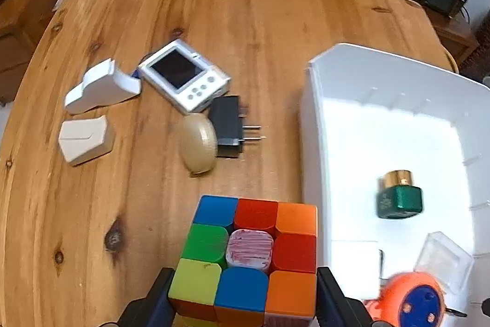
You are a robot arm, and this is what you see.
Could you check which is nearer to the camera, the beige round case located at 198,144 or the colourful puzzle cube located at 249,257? The colourful puzzle cube
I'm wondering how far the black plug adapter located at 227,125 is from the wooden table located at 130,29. Approximately 22.0 cm
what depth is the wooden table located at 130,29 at Approximately 31.2 cm
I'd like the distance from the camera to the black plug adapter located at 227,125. Approximately 25.7 cm
